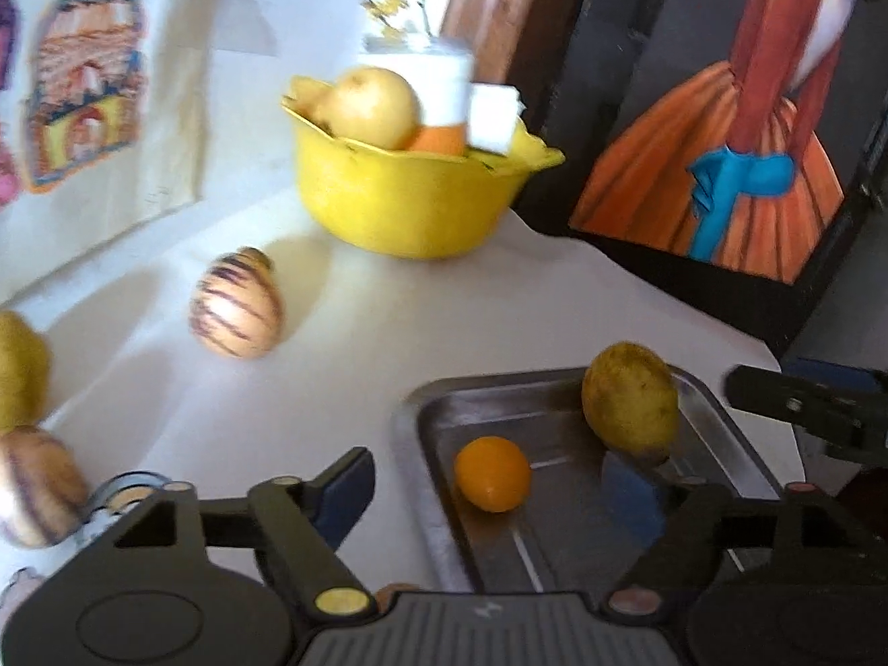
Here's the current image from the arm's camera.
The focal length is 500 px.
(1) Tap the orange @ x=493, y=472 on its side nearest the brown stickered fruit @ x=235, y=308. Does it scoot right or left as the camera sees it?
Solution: right
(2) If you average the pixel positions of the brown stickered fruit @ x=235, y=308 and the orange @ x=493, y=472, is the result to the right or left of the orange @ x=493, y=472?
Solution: left
